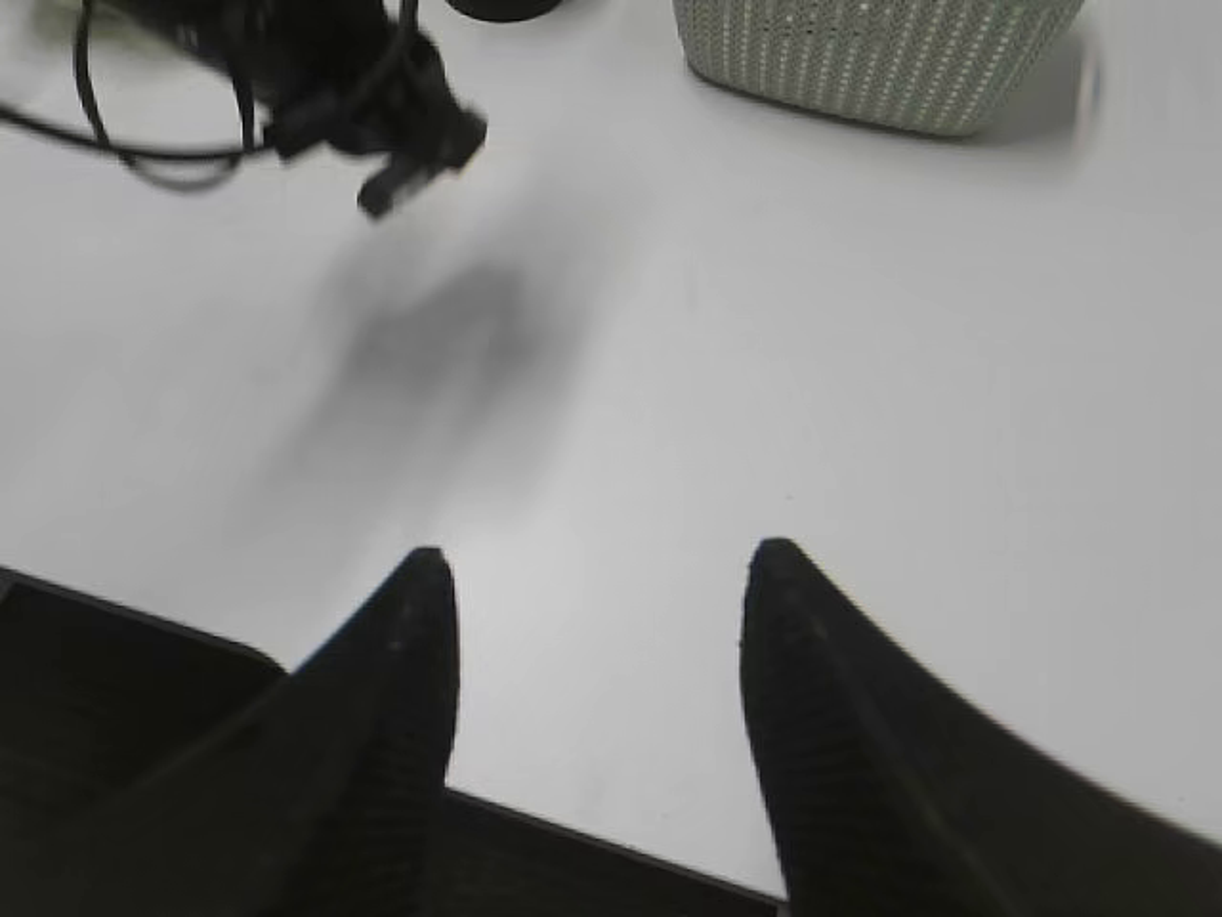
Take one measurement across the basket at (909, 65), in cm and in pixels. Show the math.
Real size: about 15.7 cm
Edge pixels: (694, 67), (1030, 67)
Size in the image = 1030 - 694 = 336 px
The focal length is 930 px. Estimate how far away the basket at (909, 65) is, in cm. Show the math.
Depth = focal length * real size / size in the image = 930 * 15.7 / 336 = 43.5 cm
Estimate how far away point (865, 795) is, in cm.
7.6
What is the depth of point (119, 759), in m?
0.302
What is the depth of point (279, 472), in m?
0.361
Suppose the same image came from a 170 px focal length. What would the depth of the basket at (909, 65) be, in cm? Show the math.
Depth = focal length * real size / size in the image = 170 * 15.7 / 336 = 7.9 cm
